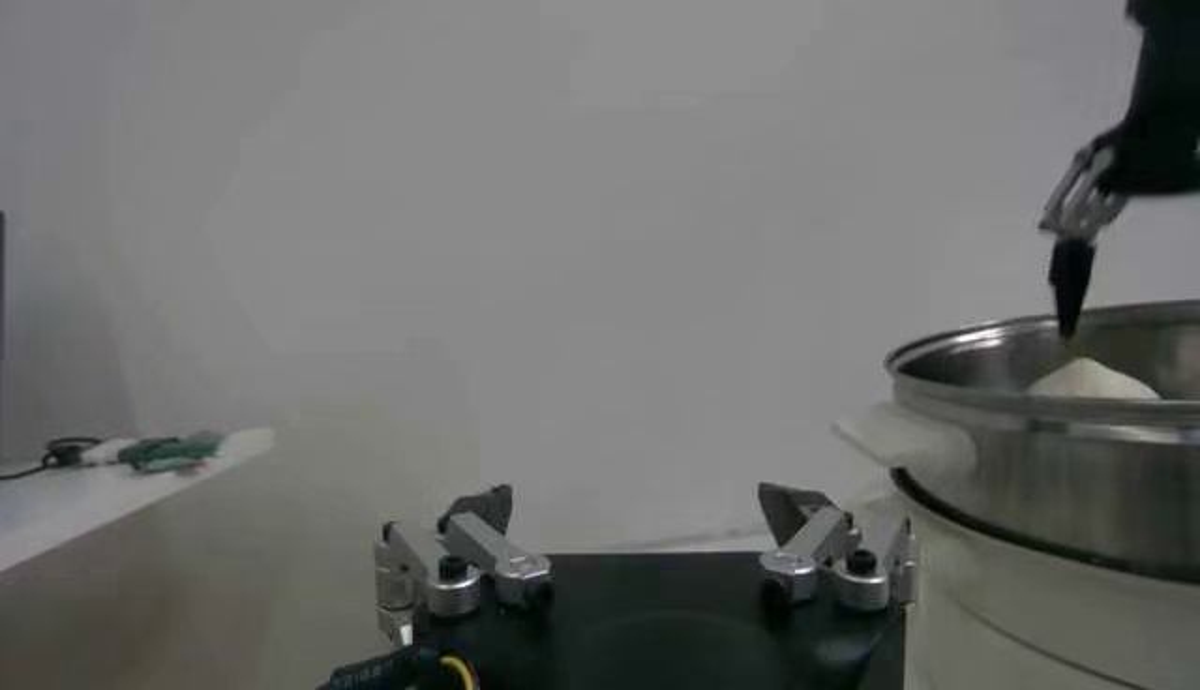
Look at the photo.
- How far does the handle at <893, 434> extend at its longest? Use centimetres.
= 7.9
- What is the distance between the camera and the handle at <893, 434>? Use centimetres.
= 33.6
